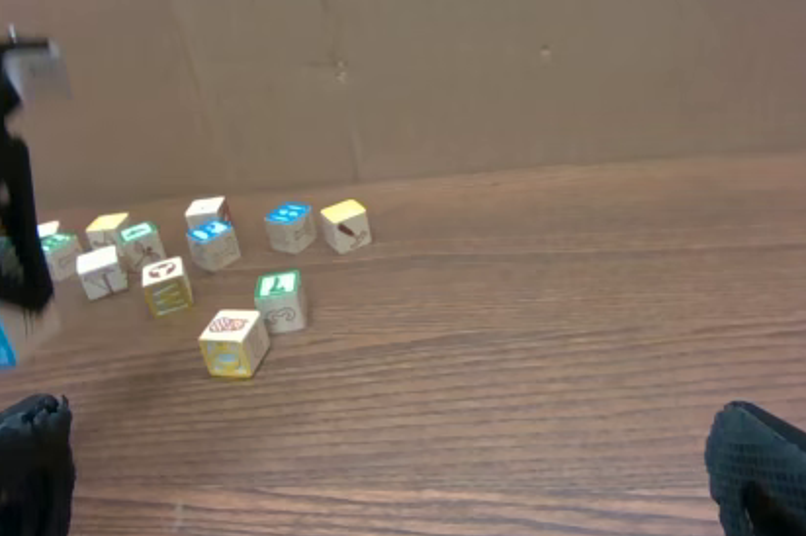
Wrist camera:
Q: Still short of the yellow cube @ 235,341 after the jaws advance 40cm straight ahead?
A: no
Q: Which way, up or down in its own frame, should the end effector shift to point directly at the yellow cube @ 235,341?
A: down
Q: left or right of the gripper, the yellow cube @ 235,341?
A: left
